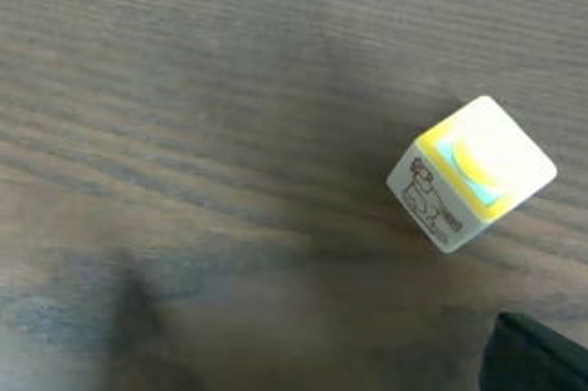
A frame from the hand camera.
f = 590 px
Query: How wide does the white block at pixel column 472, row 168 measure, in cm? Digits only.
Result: 4.1
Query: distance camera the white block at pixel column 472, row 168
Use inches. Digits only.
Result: 6.4
